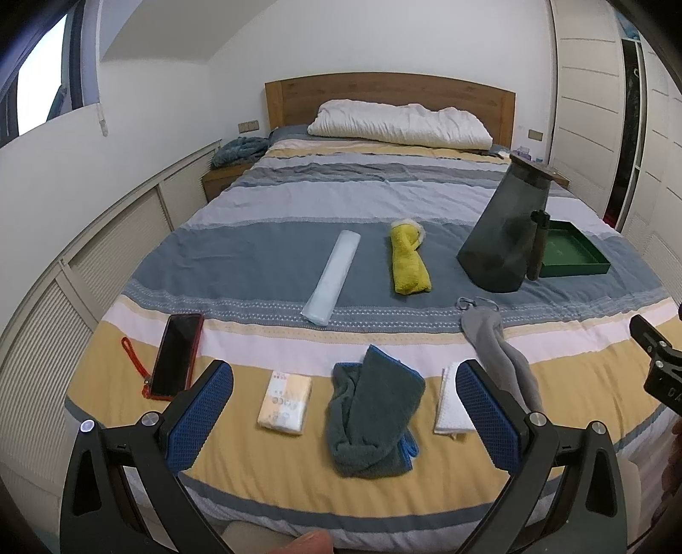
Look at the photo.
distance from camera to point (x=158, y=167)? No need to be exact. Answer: 112 cm
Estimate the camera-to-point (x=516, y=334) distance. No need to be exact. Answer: 34 cm
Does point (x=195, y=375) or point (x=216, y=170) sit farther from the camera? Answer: point (x=216, y=170)
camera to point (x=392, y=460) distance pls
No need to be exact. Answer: 22 cm
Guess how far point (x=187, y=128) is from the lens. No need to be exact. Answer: 127 cm
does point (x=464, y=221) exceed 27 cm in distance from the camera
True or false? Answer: true
